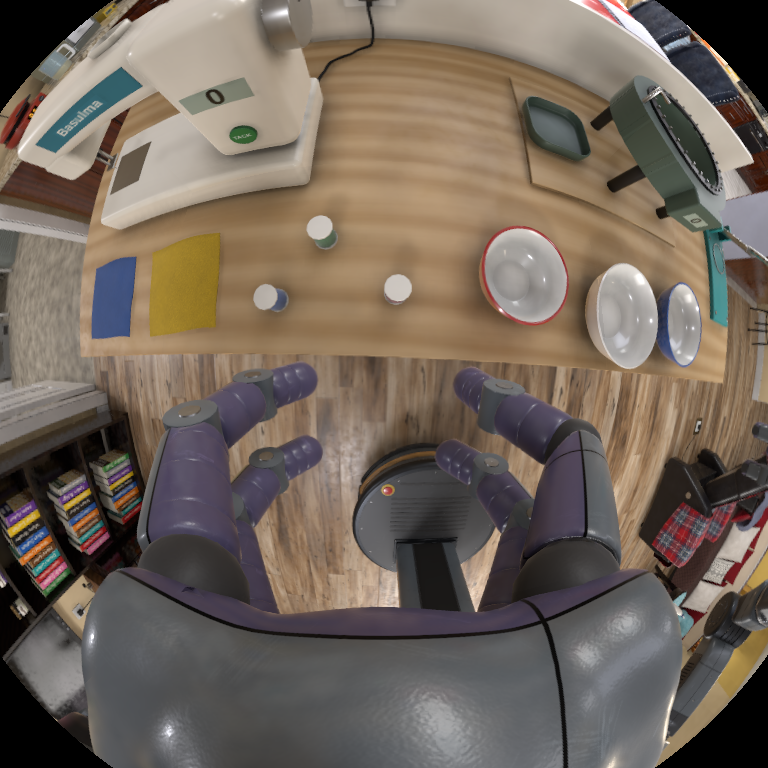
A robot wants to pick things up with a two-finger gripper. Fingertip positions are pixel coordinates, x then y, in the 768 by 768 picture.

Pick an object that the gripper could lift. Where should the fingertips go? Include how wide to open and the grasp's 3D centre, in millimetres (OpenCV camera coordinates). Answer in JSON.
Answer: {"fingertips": [[306, 246], [342, 225]], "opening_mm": 50, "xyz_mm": [-72, -180, 307]}

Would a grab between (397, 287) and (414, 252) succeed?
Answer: No

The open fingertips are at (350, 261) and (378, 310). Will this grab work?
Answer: No

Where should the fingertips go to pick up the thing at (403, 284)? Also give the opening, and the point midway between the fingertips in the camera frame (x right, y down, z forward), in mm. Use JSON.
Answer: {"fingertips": [[376, 283], [416, 299]], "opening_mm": 51, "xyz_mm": [15, -109, 321]}

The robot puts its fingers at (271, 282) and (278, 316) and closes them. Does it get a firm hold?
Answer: Yes

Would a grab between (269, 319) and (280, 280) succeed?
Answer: Yes

